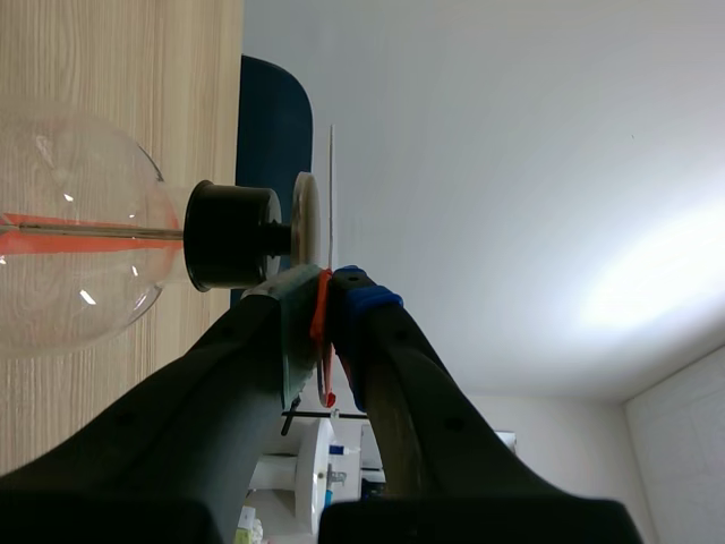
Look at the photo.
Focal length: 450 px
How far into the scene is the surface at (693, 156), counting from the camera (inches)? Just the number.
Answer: 43.7
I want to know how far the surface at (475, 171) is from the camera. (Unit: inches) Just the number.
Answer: 47.3
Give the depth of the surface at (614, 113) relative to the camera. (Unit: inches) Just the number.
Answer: 40.6
